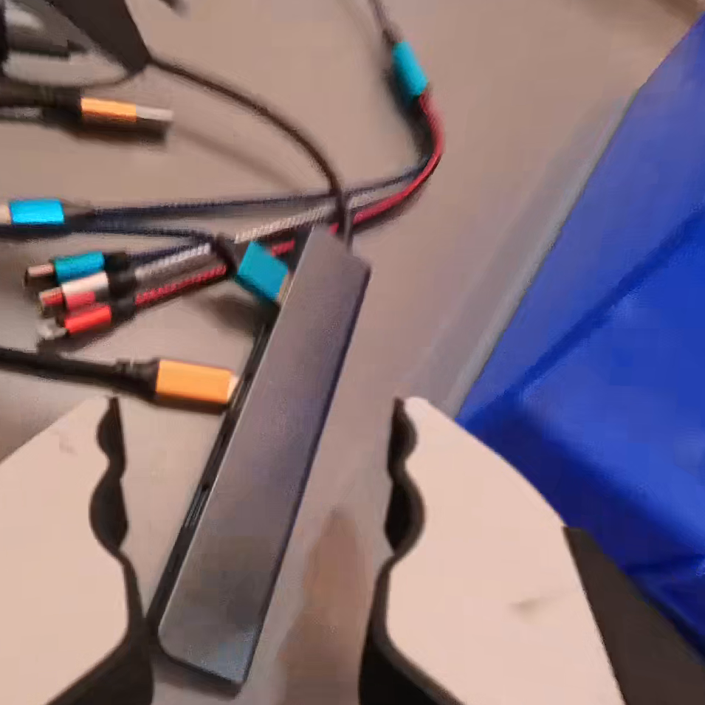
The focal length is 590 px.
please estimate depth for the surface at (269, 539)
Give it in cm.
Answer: approx. 14.6 cm
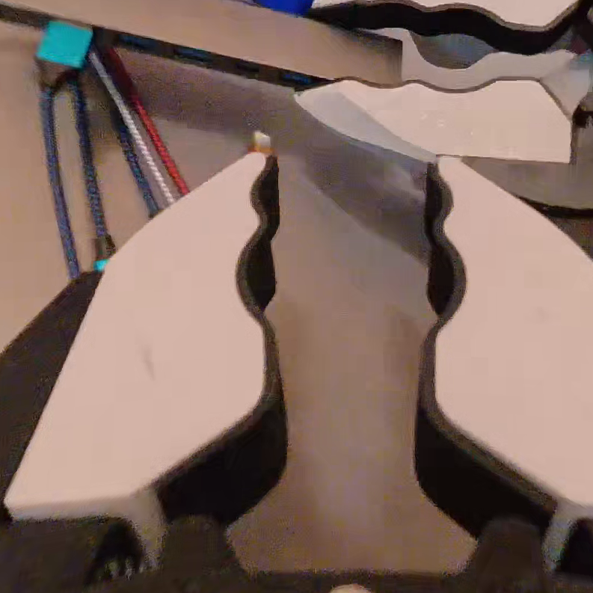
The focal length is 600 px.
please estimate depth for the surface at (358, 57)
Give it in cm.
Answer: approx. 20.0 cm
